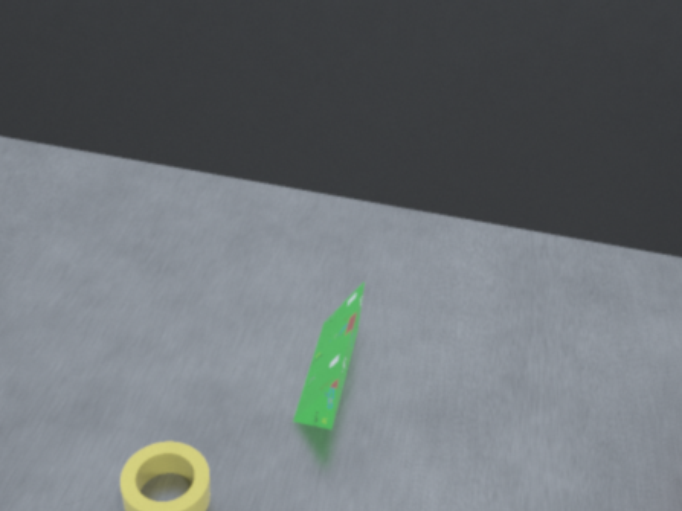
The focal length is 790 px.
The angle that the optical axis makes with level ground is 39°.
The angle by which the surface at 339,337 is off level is 61°.
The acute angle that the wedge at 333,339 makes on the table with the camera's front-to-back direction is 7°.
